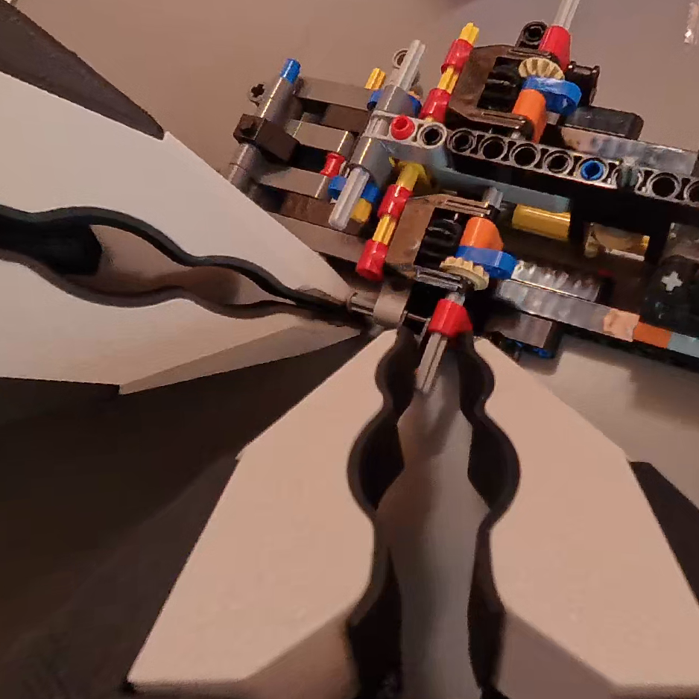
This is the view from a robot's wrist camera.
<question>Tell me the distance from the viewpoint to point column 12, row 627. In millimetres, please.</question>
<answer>179 millimetres</answer>
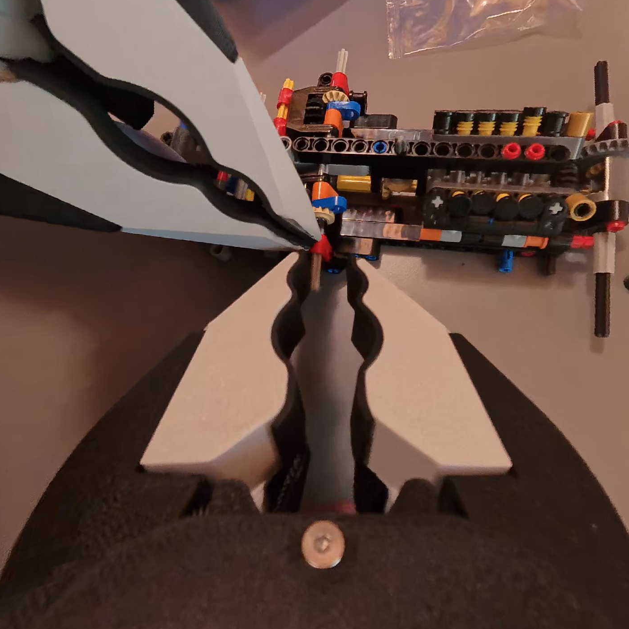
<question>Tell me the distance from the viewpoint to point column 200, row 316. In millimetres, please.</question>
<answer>175 millimetres</answer>
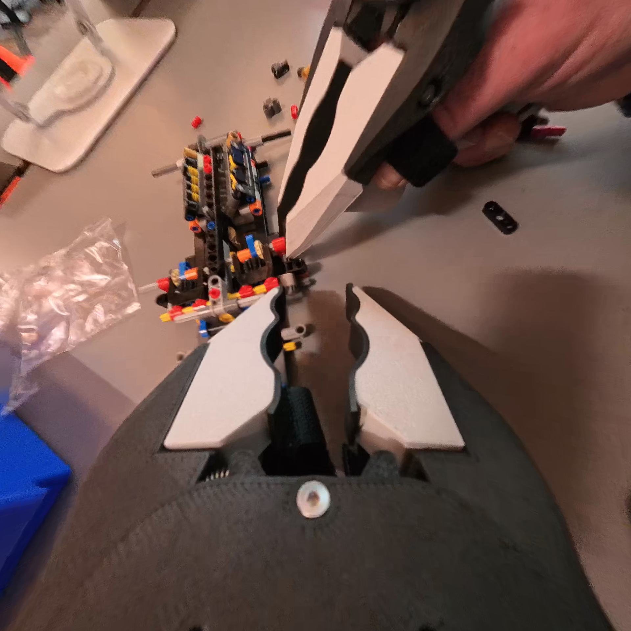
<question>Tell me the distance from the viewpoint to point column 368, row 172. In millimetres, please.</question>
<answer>116 millimetres</answer>
